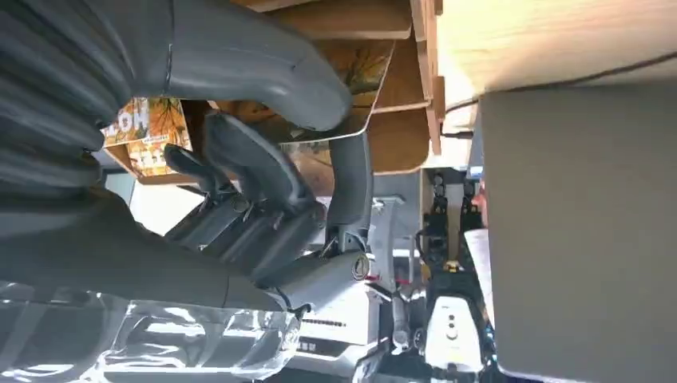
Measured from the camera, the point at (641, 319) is 198 mm away.
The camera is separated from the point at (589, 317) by 205 mm.
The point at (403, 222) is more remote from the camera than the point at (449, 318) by 1853 mm.
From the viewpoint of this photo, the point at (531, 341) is 204 mm away.
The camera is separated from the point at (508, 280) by 229 mm.
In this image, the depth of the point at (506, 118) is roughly 313 mm.
